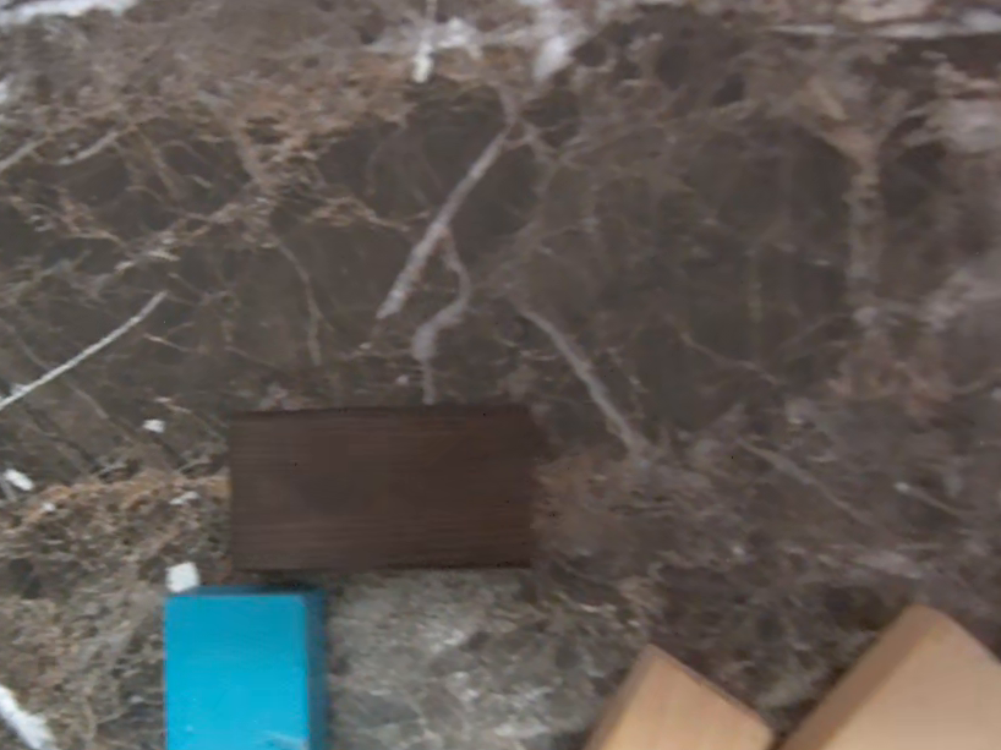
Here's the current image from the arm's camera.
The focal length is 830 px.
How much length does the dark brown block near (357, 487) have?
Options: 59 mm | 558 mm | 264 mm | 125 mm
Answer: 59 mm
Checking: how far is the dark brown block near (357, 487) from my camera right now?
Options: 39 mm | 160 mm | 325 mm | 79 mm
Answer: 160 mm
